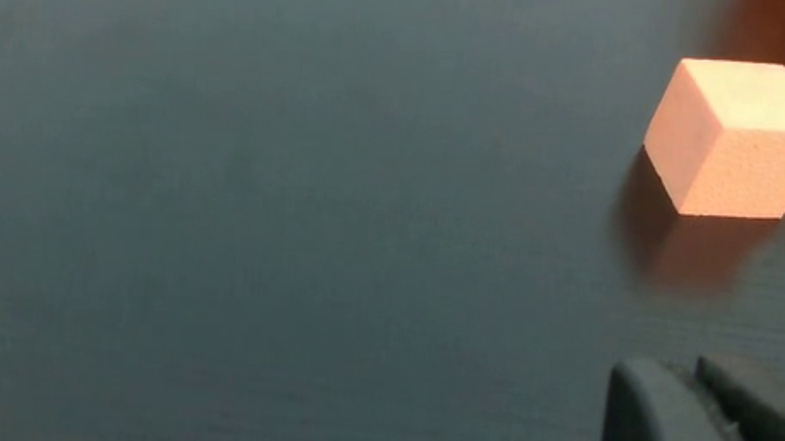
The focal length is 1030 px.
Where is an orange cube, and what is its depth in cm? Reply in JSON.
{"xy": [731, 132], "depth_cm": 31.6}
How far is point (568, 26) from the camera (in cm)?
41.6
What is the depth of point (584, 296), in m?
0.303
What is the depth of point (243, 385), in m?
0.263
